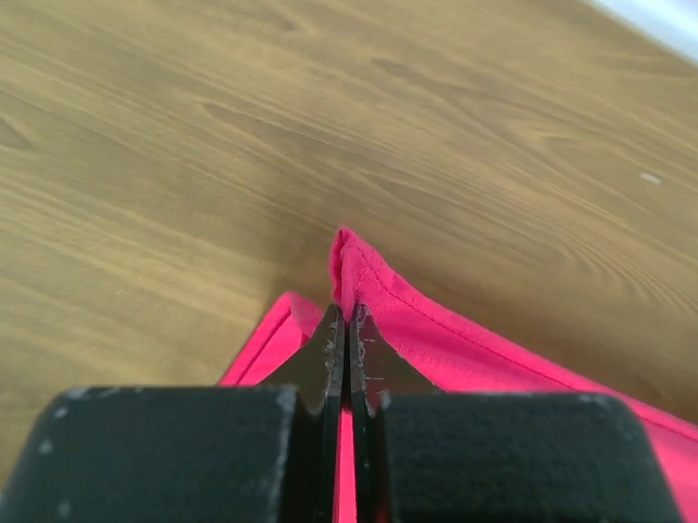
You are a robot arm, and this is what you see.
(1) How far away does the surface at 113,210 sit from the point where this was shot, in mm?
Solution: 266 mm
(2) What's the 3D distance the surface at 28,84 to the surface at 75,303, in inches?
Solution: 5.4 in
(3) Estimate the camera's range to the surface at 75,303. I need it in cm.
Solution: 26.2 cm
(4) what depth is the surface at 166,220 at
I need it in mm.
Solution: 270 mm
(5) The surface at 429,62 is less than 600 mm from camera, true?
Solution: yes
